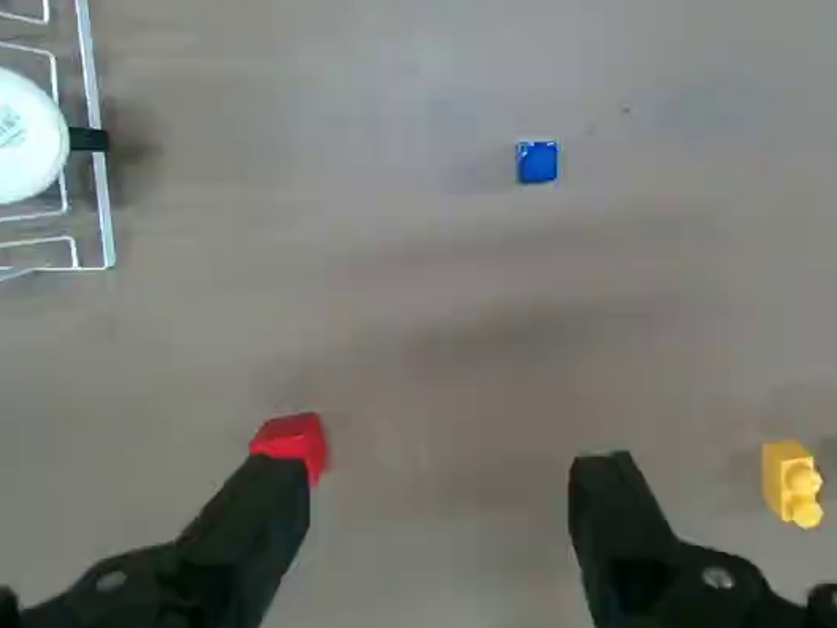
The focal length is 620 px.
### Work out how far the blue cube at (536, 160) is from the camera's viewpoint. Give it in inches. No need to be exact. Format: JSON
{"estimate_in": 19}

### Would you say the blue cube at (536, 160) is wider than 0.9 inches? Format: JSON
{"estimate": true}

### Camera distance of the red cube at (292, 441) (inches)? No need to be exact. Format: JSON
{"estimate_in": 21}

